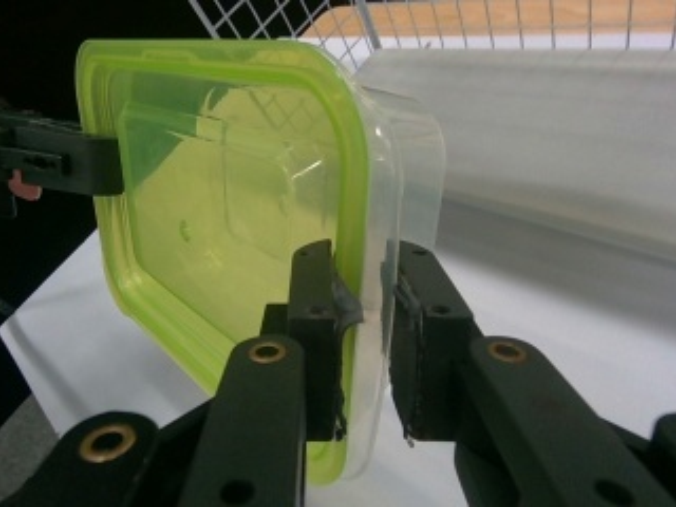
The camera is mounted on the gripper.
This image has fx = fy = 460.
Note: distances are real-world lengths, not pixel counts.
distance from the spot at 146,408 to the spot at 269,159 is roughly 262 millimeters
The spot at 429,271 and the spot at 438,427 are 29 millimeters apart.
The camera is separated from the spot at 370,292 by 93 millimeters.
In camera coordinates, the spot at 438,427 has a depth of 77 millimeters.
